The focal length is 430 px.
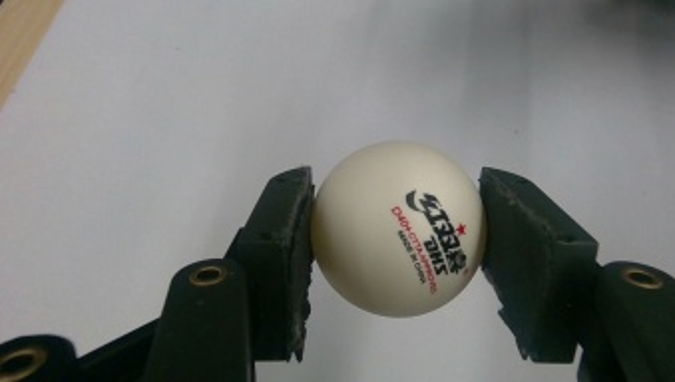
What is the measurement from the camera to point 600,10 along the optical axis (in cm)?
28.8

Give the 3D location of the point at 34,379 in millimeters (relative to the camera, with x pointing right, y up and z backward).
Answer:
(-39, -24, -57)

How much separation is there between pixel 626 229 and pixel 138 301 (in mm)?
279

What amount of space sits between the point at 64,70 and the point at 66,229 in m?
0.14

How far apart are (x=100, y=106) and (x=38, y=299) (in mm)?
139

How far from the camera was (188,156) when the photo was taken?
293 millimetres

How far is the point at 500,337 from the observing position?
21.9 cm

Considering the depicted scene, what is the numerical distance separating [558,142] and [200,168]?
0.23m

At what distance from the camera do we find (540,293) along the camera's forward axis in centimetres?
6.3

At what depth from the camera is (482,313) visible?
225 millimetres

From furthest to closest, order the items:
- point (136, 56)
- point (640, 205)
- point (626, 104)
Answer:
point (136, 56)
point (626, 104)
point (640, 205)

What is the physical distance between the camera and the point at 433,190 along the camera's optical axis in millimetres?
76

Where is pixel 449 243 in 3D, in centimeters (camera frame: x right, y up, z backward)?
(1.9, -0.9, -7.3)

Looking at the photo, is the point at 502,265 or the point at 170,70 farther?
the point at 170,70

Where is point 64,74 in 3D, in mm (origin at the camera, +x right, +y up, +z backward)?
(-214, 92, -343)

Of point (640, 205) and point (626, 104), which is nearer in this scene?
point (640, 205)

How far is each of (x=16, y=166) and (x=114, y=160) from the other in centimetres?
7.5

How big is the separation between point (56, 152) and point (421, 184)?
1.049ft

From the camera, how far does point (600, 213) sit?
0.771ft

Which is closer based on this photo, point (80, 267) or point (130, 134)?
point (80, 267)

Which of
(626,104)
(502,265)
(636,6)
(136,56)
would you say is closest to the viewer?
(502,265)

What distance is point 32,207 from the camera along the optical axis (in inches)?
11.67

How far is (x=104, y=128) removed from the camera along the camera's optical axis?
1.032ft
